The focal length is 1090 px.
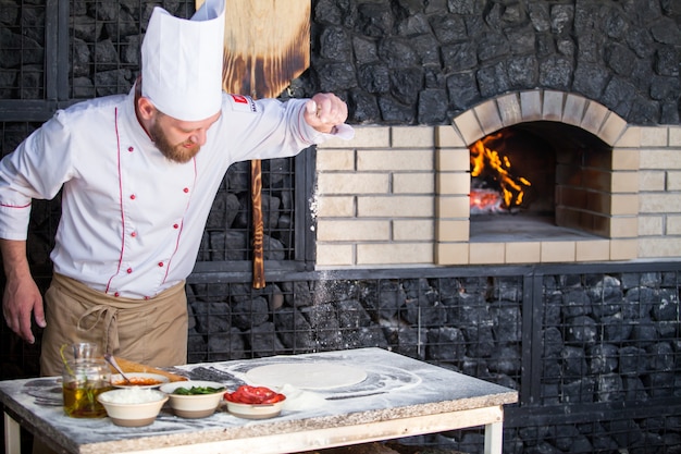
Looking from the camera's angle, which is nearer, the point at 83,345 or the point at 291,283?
the point at 83,345

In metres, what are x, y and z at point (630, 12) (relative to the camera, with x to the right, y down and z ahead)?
(1.48, -1.09, 5.54)

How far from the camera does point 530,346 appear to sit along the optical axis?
553 centimetres

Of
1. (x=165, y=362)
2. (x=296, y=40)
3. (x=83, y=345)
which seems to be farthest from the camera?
(x=296, y=40)

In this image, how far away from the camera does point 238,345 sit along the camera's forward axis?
17.1 ft

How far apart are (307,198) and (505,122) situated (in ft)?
3.47

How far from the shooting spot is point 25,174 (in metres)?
3.85

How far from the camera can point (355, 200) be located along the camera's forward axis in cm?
527

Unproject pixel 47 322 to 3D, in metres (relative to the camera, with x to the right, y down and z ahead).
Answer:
(-1.11, 0.36, 4.13)

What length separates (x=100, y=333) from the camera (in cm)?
400

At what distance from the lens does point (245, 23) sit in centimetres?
508

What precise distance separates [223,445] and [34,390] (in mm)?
718

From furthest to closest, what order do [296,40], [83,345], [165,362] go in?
1. [296,40]
2. [165,362]
3. [83,345]

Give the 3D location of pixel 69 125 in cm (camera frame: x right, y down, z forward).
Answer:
(-96, -36, 383)

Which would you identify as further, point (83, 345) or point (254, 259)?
point (254, 259)

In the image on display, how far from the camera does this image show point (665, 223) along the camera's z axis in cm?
568

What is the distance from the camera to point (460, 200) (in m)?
5.33

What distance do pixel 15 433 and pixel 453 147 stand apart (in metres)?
2.69

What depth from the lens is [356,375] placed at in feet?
12.2

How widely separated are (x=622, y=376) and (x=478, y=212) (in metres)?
1.19

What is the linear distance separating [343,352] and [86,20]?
1997 millimetres

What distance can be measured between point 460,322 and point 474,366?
0.24m

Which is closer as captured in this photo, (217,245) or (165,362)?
(165,362)
